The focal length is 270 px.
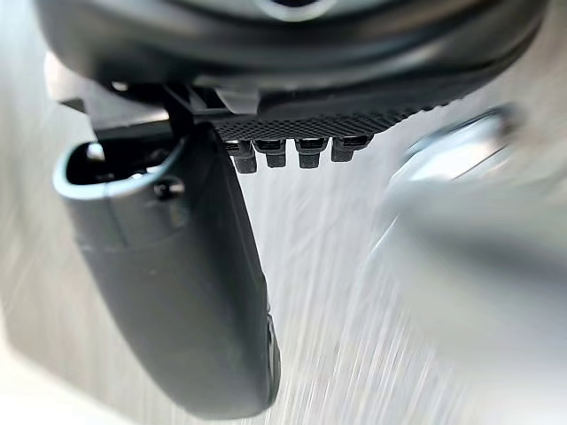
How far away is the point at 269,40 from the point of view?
1.70 inches

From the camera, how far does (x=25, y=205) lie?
40.54 inches

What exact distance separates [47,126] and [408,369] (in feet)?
4.44

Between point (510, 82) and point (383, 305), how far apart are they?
1.768ft

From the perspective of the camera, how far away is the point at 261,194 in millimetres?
719

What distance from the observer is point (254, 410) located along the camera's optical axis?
0.245 ft

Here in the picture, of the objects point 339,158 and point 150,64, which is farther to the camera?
point 339,158

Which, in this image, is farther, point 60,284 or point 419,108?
point 60,284

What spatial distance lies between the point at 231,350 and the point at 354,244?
63.1 centimetres

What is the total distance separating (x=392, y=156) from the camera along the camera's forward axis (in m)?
0.60

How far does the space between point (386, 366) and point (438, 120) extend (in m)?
0.60

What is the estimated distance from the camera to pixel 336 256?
0.69 metres

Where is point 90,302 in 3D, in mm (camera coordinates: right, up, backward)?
(-728, -318, -1001)

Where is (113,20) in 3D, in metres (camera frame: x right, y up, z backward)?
(-0.025, 0.028, -0.039)

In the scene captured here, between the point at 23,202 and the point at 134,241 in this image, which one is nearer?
the point at 134,241

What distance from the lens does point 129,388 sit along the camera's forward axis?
1.02 meters

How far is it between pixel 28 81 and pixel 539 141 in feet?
4.86

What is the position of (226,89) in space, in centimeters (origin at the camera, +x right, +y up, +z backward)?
(-1.2, 2.5, -5.2)

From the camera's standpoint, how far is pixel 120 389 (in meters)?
1.04

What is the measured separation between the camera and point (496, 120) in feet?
1.77

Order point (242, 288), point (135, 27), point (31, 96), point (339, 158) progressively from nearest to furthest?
point (135, 27), point (242, 288), point (339, 158), point (31, 96)

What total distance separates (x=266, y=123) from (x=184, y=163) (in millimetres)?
34

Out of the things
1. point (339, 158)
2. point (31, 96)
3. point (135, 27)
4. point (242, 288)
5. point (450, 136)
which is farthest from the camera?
point (31, 96)
